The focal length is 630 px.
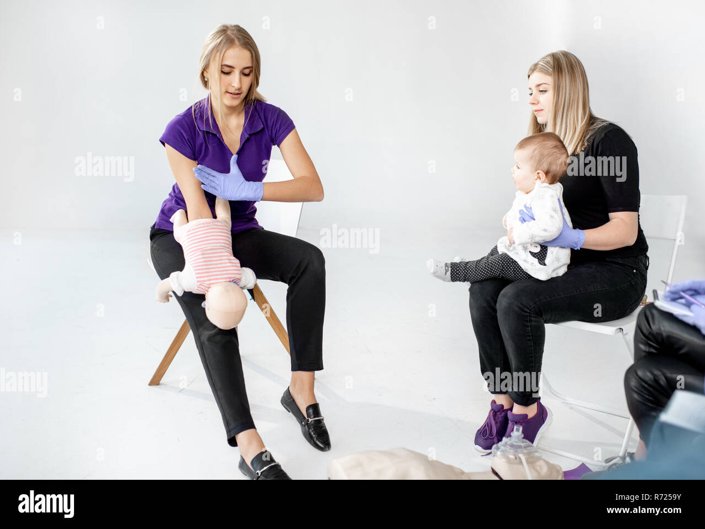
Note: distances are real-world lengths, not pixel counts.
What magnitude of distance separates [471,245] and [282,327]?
8.74 ft

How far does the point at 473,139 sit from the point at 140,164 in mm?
2815

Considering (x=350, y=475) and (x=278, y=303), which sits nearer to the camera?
(x=350, y=475)

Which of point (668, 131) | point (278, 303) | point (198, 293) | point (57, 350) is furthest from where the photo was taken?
point (668, 131)

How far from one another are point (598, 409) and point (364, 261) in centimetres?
232

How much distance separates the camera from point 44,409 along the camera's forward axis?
7.14 feet

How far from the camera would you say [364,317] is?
321 centimetres

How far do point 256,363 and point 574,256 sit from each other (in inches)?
52.8

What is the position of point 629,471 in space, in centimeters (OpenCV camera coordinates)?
(48, 36, 110)

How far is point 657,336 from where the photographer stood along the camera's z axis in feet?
5.10

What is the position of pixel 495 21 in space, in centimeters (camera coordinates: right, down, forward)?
(119, -203, 526)

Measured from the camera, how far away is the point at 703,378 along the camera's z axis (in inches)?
55.8

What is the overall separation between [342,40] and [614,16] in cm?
213

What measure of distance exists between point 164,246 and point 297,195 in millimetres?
481

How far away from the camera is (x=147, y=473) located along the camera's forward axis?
1819mm

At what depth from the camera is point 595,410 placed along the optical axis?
2.21 m

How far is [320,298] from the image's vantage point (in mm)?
2076

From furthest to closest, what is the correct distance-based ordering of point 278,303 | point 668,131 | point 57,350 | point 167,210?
point 668,131 → point 278,303 → point 57,350 → point 167,210

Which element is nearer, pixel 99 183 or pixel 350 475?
pixel 350 475

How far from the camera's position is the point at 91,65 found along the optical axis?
5.01 m

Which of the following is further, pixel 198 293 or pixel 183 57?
pixel 183 57

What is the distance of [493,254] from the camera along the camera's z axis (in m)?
2.17

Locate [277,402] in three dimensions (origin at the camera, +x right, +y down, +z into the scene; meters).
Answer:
(-0.27, 0.50, 2.30)
